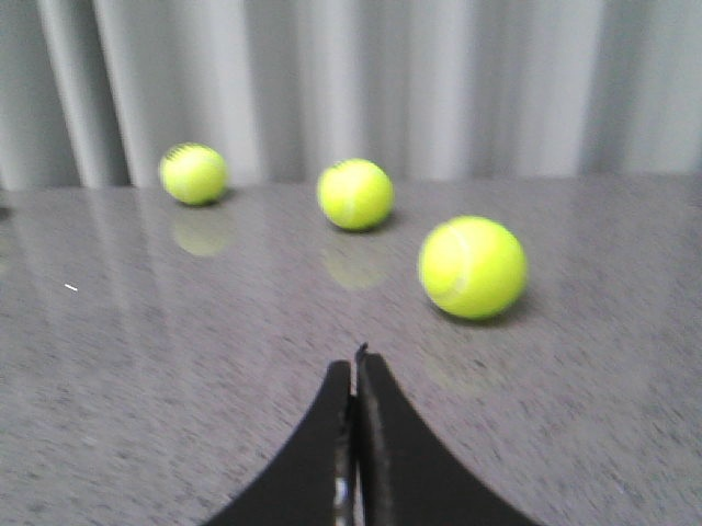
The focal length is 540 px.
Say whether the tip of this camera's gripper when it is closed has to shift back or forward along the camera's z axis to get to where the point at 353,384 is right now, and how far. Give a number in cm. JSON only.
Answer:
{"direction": "forward", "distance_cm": 8.6}

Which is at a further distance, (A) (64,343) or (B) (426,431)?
(A) (64,343)

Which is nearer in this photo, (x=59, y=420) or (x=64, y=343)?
(x=59, y=420)

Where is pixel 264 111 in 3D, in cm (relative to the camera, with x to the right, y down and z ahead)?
(-9.7, -16.4, 63.7)

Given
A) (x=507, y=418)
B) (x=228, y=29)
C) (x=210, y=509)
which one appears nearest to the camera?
(x=210, y=509)

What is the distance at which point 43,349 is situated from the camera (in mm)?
355

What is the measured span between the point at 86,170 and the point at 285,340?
0.47 meters

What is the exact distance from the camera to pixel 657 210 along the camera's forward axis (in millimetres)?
521

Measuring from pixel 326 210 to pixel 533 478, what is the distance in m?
0.31

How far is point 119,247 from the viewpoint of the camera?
19.76 inches

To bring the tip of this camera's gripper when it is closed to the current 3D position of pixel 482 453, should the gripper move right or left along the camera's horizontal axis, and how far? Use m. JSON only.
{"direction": "right", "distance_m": 0.060}

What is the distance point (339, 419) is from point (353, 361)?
0.782 ft

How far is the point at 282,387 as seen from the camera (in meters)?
0.30

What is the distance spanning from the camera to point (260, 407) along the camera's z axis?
29.1cm

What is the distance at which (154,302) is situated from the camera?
403mm

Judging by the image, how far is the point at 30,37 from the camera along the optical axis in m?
0.64

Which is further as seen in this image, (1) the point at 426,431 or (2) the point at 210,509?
(2) the point at 210,509

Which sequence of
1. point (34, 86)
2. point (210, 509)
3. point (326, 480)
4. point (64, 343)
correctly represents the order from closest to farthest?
point (326, 480)
point (210, 509)
point (64, 343)
point (34, 86)

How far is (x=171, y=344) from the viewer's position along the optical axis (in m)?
0.35

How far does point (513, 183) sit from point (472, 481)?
23.16 inches

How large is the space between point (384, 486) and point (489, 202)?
523 mm

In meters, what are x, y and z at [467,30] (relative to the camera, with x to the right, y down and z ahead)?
(0.129, -0.236, 0.582)

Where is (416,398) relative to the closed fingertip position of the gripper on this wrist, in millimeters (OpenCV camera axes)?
(34, 47, 174)

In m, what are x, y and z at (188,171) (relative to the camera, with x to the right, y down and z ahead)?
(-0.167, -0.083, 0.567)

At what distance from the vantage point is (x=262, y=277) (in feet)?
1.41

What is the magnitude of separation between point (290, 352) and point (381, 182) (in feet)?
0.68

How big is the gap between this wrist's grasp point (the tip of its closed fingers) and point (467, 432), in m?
0.17
